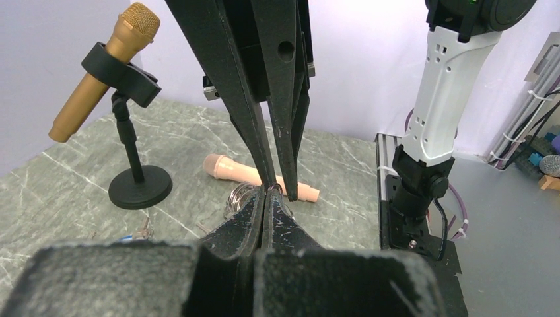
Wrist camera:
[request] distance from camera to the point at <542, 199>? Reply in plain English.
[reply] Looks like 0.62 m.
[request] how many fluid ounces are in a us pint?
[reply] there are 16 us fluid ounces in a us pint.
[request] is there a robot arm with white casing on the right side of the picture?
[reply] yes, there is
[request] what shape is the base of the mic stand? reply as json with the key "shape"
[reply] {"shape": "round"}
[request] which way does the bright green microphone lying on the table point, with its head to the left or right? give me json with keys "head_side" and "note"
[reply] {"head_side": "left", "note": "the microphone lying on the table is a pinkish peach colour, not bright green"}
